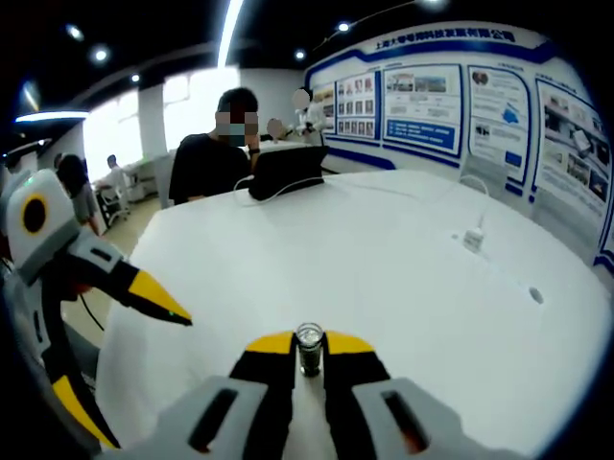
Tell me: the surface at (358, 96) or the spring at (309, 348), which is nearer the camera?
spring at (309, 348)
Checking: how far is the surface at (222, 233) from my camera right now (inches)? Leave out the unit.
13.6
The surface at (225, 327) or the surface at (153, 205): which one is farther away from the camera?
surface at (153, 205)
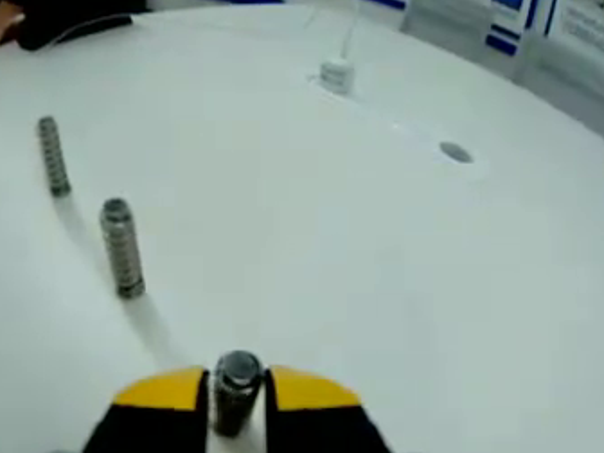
Tell me: the surface at (148, 191) or the surface at (128, 53), which is nearer the camera?
surface at (148, 191)
Checking: how far is the surface at (277, 331) from my camera right now (inches)? Leave out the unit.
7.3
The surface at (308, 54) or the surface at (437, 441): which one is farther away from the camera?
surface at (308, 54)
